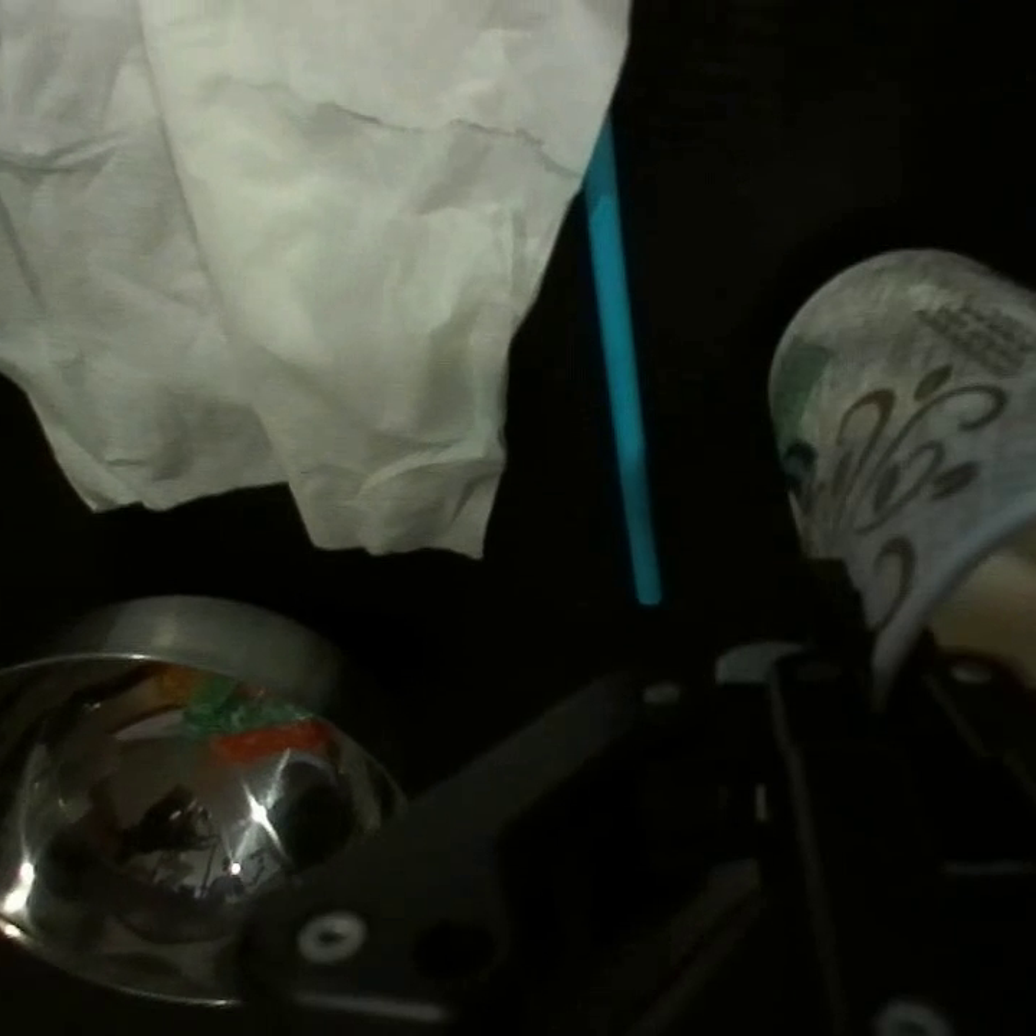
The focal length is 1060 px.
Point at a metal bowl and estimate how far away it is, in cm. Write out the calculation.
Pixel: (138, 779)
Opposite edges: (12, 939), (285, 619)
Size in the image = sqrt((285 - 12)^2 + (939 - 619)^2) = 421 px
Physical size ≈ 10.7 cm
Distance = focal length * physical size / size in the image = 1060 * 10.7 / 421 = 26.9 cm
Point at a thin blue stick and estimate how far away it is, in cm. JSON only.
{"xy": [599, 177], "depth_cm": 22.7}
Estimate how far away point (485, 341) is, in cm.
23.1
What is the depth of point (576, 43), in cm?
20.3
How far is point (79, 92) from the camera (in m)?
0.21
